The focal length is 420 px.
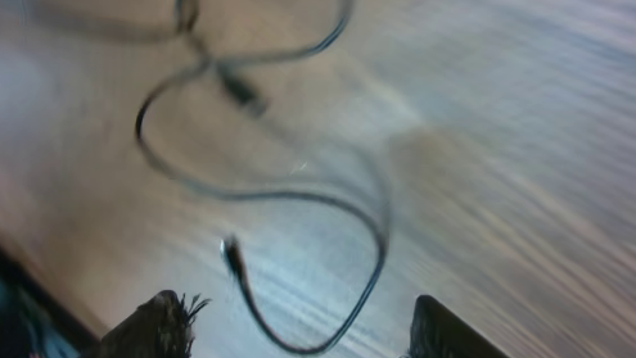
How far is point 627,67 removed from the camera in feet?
0.832

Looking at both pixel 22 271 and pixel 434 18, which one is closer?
pixel 434 18

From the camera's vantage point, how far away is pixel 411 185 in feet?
0.997

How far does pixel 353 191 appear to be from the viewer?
0.317m

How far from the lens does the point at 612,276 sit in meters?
0.278

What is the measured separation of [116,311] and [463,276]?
328 mm

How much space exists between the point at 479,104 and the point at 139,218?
0.304m

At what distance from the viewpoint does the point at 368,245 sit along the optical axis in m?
0.322

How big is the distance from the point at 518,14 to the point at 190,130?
258 millimetres

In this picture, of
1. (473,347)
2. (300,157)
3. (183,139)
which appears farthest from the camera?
(183,139)

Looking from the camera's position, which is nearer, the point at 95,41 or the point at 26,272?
the point at 95,41

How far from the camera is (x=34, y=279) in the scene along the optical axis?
1.431 feet

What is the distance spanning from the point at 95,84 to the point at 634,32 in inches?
16.09

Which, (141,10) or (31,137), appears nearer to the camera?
(141,10)

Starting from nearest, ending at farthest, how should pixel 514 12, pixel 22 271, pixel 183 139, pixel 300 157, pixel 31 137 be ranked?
pixel 514 12 → pixel 300 157 → pixel 183 139 → pixel 31 137 → pixel 22 271

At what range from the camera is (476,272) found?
30.2 centimetres

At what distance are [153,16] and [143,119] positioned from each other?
8.9cm

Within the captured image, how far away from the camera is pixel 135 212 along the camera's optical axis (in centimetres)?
38.1

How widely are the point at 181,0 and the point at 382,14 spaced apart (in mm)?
164

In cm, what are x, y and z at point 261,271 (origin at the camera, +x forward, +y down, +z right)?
(35.3, 7.8, -4.8)

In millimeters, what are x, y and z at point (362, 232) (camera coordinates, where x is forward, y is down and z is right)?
(321, 41, 34)

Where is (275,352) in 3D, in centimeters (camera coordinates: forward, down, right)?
(36.4, 14.9, -3.7)

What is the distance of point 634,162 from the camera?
262 millimetres
